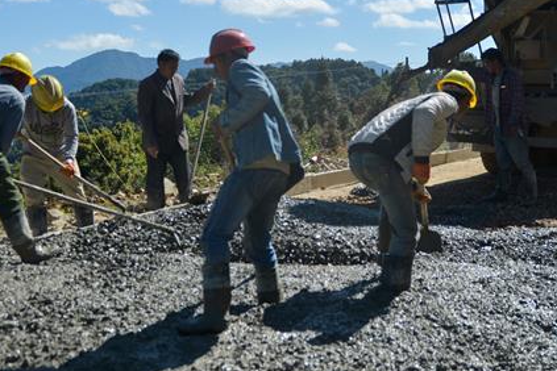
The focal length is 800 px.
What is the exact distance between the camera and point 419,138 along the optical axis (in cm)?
471

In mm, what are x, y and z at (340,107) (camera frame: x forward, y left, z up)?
(30251, -2352, 2973)

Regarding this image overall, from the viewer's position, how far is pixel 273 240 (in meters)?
6.57

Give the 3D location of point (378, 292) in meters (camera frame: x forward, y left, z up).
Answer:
(5.02, -0.62, -0.66)

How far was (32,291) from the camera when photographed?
16.9ft

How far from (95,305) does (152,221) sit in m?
1.94

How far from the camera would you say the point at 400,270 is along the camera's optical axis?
5001 millimetres

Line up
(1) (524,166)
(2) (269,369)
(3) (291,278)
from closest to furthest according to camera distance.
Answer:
(2) (269,369), (3) (291,278), (1) (524,166)

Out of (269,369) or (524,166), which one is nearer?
(269,369)

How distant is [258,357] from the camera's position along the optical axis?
13.2 feet

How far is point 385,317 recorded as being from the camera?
4.57 meters

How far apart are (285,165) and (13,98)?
226 cm

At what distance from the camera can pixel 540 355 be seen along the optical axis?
4.10 meters

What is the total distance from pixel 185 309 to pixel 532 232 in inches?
142

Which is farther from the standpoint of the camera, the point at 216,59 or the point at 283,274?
the point at 283,274

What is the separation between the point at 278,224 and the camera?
6984 millimetres

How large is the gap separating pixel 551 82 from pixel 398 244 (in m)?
4.85

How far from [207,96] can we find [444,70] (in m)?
3.73

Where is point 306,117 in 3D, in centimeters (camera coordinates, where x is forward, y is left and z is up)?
(3124, -109, 265)

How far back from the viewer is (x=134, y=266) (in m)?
5.80

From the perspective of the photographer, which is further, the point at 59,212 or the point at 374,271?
the point at 59,212

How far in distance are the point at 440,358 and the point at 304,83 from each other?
111 ft

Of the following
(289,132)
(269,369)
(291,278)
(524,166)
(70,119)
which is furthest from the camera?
(524,166)
